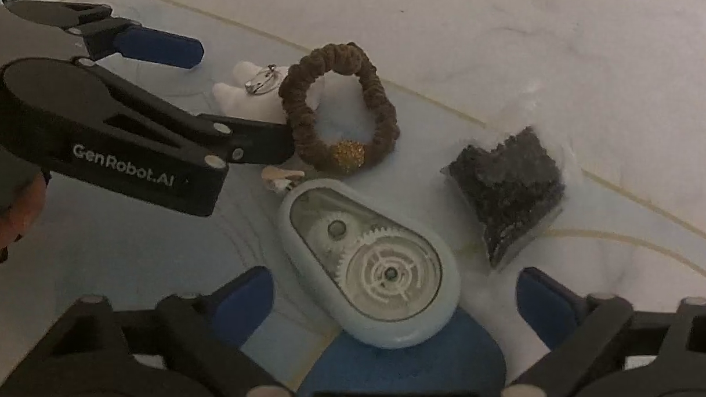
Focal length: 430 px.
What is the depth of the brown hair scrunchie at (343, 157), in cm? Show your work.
Actual size ≈ 5.7 cm
Edges: (317, 49), (359, 168)
Apparent size = sqrt((359 - 317)^2 + (168 - 49)^2) = 126 px
Distance from the camera = focal length * actual size / apparent size = 430 * 5.7 / 126 = 19.5 cm
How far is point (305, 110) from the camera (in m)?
0.182
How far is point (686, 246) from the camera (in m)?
0.176
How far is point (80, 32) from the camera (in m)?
0.153
